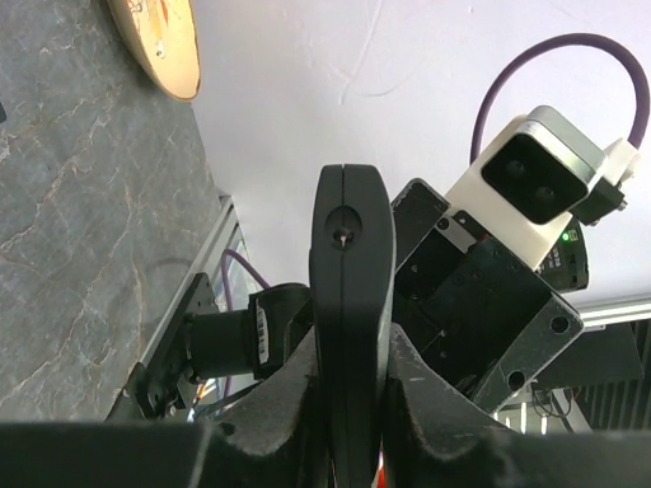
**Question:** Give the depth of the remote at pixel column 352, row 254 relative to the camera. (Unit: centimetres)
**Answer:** approx. 7.9cm

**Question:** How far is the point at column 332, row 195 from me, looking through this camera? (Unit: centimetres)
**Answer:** approx. 8.4cm

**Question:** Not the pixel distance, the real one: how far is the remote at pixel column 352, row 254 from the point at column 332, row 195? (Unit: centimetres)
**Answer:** approx. 1.2cm

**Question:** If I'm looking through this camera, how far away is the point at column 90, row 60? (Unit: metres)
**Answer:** approx. 0.411m

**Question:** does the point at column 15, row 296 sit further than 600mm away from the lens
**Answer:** no

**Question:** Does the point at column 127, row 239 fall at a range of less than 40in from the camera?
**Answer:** yes

